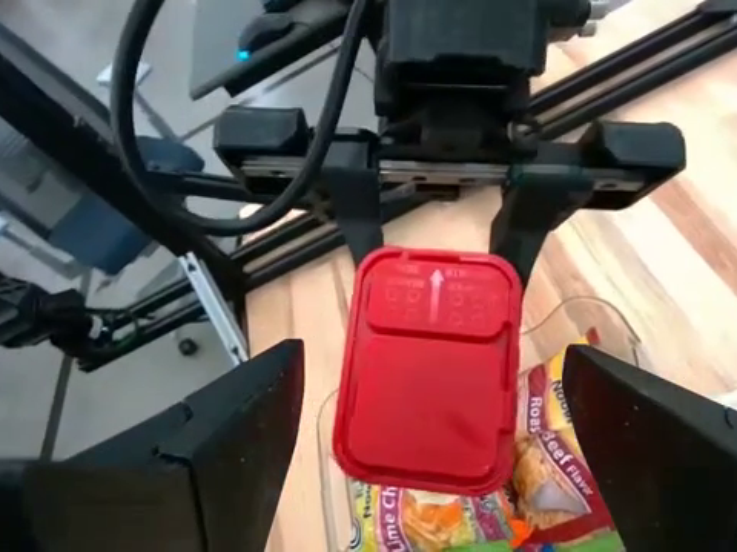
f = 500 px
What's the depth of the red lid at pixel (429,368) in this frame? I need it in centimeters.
Approx. 13.3cm
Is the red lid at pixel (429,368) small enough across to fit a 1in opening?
No
